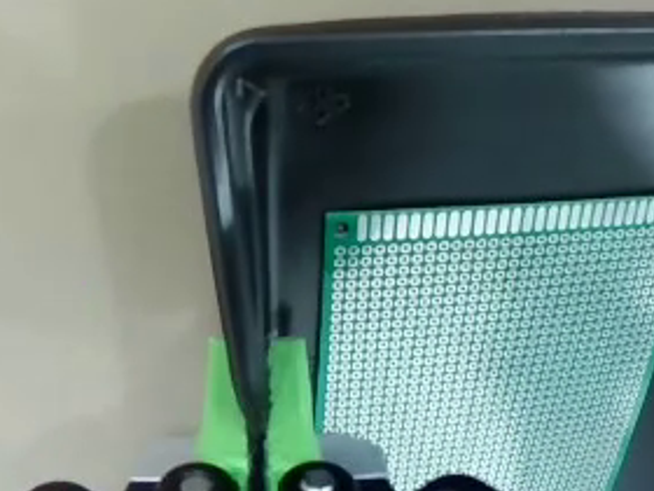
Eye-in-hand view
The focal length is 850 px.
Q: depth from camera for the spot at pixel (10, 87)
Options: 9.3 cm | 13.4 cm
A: 13.4 cm
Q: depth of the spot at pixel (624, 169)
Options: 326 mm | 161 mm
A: 161 mm
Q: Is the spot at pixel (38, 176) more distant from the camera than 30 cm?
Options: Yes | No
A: No
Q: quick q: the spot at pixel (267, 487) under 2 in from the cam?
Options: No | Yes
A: No
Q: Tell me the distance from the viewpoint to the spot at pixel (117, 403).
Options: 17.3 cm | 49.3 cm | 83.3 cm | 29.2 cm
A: 17.3 cm
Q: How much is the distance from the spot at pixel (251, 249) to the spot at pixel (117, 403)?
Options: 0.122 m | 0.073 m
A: 0.073 m
